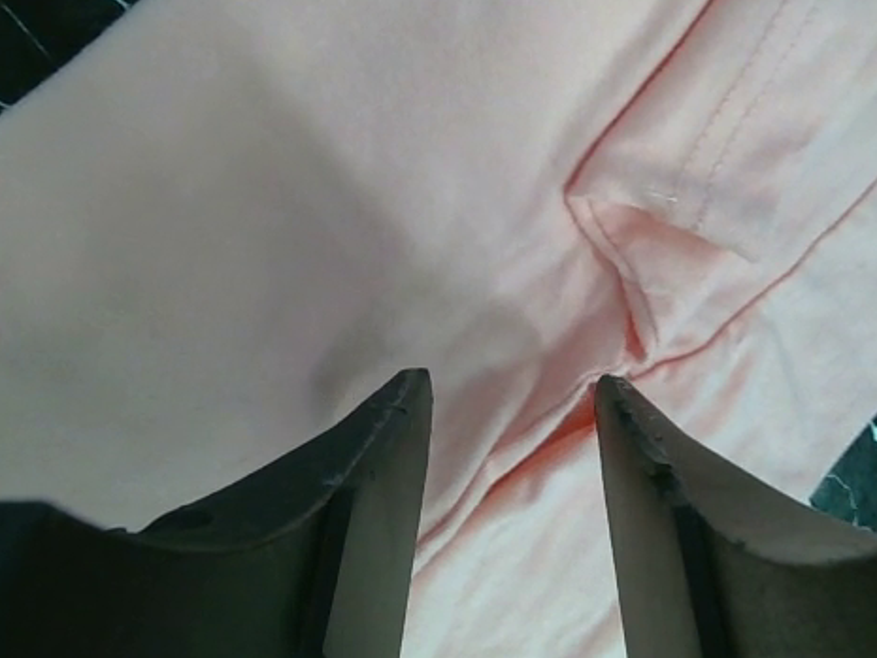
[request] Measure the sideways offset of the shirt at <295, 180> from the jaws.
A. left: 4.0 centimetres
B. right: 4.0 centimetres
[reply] A
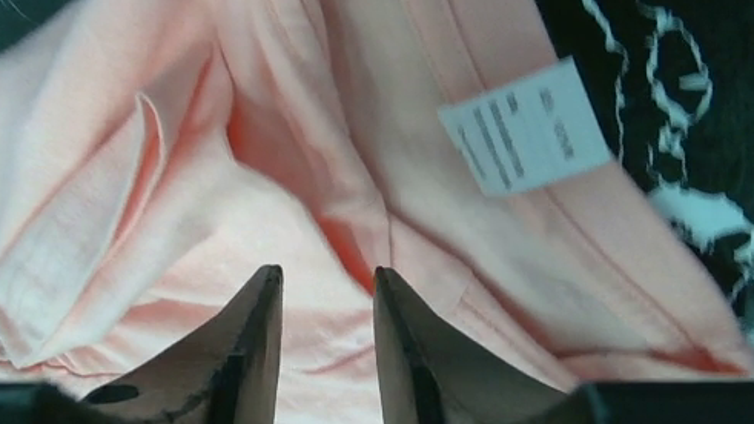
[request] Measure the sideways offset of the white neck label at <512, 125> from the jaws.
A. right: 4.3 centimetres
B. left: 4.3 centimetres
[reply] A
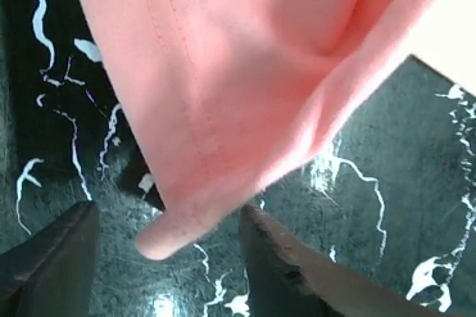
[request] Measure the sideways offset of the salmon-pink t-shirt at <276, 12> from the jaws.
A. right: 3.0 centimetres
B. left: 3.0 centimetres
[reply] A
